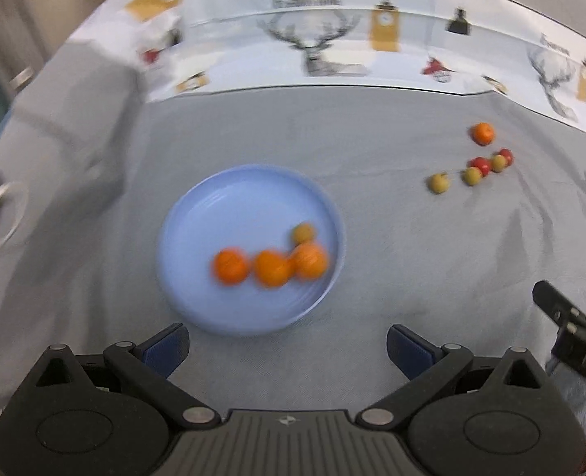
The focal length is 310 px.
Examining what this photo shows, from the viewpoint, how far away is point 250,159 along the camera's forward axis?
399 millimetres

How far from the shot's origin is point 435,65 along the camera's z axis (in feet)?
1.644

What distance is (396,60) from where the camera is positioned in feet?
1.686

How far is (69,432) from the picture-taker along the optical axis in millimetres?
41

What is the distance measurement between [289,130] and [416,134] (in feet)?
0.632

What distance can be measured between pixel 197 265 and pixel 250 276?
0.060 meters

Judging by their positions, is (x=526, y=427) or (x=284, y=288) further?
(x=284, y=288)

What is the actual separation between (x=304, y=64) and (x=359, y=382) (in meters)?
0.526

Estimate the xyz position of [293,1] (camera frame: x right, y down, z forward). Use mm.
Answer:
(2, -451, 451)

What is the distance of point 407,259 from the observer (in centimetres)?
32.5

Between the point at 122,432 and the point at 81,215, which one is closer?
the point at 122,432

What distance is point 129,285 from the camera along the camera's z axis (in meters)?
0.313

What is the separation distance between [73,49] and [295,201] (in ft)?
1.309

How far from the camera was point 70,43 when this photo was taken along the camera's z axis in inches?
11.36

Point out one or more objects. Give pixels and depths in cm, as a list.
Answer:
- grey cloth (380, 266): 32.3 cm

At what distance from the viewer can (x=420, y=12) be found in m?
0.449

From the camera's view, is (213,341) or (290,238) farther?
(290,238)

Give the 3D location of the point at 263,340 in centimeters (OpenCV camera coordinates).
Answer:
(-2.9, 10.0, 28.6)
